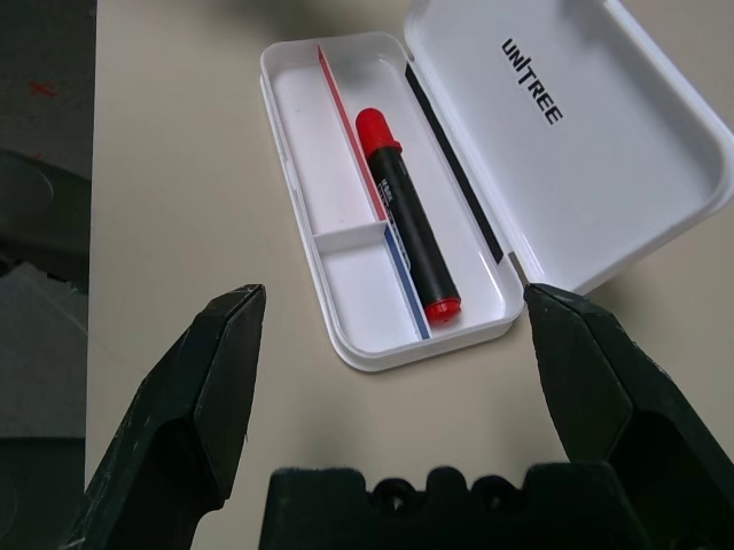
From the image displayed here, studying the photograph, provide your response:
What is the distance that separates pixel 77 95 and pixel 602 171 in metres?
1.439

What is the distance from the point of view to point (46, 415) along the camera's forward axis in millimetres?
839

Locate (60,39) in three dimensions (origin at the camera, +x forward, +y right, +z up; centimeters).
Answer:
(132.6, -88.9, 69.7)

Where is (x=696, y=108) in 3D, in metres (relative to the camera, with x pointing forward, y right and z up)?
(0.140, 0.106, 0.052)

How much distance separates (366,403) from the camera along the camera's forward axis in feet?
0.613

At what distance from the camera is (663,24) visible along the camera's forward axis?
31.8cm

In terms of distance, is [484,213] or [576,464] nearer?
[576,464]

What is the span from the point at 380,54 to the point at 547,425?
0.228m

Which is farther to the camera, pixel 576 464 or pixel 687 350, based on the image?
pixel 687 350

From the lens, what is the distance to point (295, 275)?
0.694ft

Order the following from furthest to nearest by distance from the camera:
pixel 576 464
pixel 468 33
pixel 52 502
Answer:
pixel 52 502
pixel 468 33
pixel 576 464

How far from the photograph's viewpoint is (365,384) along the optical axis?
7.50 inches

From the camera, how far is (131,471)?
6.8cm

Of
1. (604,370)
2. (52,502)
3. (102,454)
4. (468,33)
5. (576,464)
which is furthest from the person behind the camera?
(52,502)

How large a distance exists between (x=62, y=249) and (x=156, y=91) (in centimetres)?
21.2

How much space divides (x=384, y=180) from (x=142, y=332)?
0.131 metres

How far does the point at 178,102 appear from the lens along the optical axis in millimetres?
255

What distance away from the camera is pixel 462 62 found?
0.791 ft

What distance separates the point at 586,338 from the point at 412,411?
109 mm

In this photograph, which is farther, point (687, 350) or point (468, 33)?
point (468, 33)

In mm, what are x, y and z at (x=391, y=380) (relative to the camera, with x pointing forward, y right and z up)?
(192, 13, -45)

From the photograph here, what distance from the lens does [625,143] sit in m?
0.165

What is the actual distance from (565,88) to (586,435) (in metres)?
0.155
